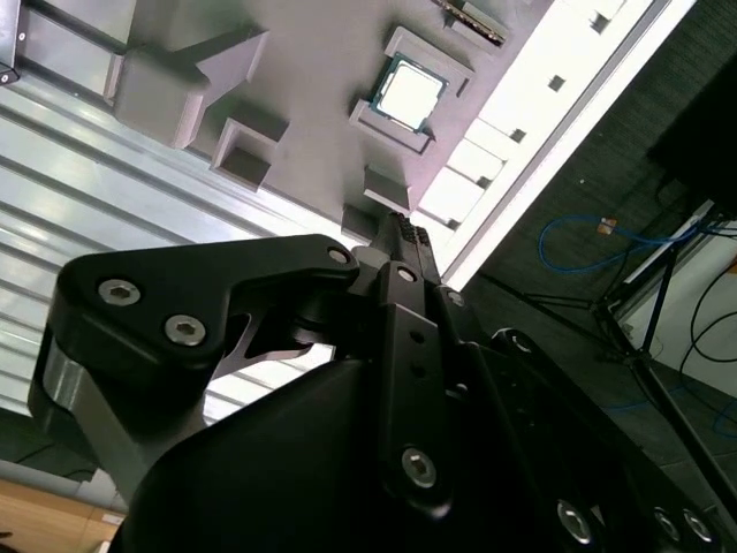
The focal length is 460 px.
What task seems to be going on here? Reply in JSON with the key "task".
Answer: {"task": "a robot gripper working over a board of fixtures that hold computer parts"}
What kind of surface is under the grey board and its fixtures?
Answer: They are on a silver metal table with long parallel grooves.
The cpu at (411,91) — depth in inches? Just the number.
Answer: 11.1
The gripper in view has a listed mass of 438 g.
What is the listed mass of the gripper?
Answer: The gripper's listed mass is 438 g.
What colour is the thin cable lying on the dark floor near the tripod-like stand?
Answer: Blue
